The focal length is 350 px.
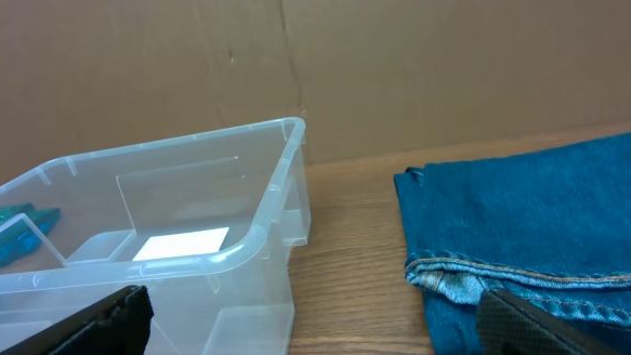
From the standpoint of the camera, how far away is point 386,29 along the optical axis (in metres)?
0.551

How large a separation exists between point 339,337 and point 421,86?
16.89 inches

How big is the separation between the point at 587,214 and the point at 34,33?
0.835m

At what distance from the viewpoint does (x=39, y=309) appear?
24.4 cm

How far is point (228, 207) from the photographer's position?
1.647 ft

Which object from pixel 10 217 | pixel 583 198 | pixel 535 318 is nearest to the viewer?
pixel 535 318

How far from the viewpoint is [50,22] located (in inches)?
23.25

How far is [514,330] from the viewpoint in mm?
79

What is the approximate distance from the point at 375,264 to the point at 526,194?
0.550ft

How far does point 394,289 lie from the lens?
0.344m

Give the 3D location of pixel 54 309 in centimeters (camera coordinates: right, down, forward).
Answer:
(-18.3, 9.2, 24.3)

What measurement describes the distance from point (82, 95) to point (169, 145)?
30.7cm

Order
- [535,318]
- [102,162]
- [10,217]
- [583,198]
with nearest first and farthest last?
[535,318] < [583,198] < [10,217] < [102,162]

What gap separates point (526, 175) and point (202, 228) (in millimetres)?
415

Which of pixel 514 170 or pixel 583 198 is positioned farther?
pixel 514 170

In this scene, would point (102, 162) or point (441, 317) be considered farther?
point (102, 162)

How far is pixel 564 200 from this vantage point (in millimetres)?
328

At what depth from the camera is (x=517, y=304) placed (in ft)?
0.261

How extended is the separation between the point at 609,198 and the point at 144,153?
53.2 centimetres

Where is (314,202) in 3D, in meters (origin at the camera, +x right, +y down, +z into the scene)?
(-0.002, 0.038, 0.526)

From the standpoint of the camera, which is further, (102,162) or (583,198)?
(102,162)

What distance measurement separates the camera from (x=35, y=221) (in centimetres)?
45.8

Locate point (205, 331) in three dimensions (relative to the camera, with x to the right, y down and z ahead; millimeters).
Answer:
(-81, 113, 256)
